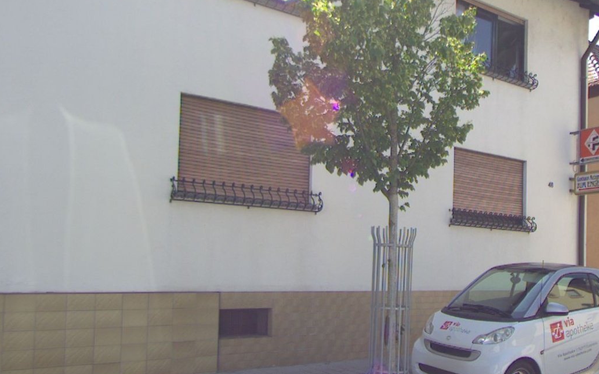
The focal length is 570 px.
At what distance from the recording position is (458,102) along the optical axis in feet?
20.0

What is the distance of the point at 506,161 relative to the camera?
10911 millimetres

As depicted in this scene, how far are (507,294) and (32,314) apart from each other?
583 centimetres

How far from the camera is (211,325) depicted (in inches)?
298

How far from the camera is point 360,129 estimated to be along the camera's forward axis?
5576mm

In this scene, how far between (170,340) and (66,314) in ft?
4.07

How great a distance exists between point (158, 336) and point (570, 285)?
519 cm

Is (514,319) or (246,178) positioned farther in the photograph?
(246,178)

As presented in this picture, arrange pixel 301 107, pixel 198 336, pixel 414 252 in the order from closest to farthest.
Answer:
pixel 301 107
pixel 198 336
pixel 414 252

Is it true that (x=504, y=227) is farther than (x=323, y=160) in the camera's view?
Yes

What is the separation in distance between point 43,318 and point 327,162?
3.67m

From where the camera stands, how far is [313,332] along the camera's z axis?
8.39 m

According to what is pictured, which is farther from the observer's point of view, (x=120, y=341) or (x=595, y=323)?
(x=120, y=341)

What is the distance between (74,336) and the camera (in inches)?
269

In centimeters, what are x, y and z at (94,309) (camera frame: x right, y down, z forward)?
(-239, 140, 694)

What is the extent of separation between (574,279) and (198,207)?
489 cm

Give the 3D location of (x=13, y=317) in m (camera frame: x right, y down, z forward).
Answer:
(-3.10, 1.38, 6.55)

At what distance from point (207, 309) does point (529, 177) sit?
22.8ft

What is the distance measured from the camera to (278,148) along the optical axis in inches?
336

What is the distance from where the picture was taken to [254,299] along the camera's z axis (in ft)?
26.2

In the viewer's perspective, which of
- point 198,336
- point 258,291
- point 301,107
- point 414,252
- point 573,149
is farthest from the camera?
point 573,149

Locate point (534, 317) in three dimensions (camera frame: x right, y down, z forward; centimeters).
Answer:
(252, 134, 580)

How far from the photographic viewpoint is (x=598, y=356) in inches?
244
